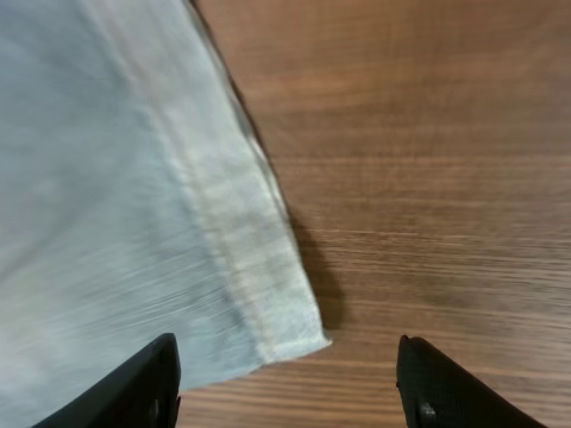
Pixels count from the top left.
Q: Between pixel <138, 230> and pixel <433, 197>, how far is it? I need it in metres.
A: 0.132
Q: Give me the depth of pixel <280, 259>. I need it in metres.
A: 0.171
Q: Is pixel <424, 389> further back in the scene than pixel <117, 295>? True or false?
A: False
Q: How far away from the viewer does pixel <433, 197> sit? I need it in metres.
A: 0.149
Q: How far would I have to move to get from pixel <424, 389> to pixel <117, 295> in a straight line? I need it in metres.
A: 0.165
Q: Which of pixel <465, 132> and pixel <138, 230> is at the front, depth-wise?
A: pixel <465, 132>
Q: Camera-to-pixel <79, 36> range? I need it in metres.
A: 0.160
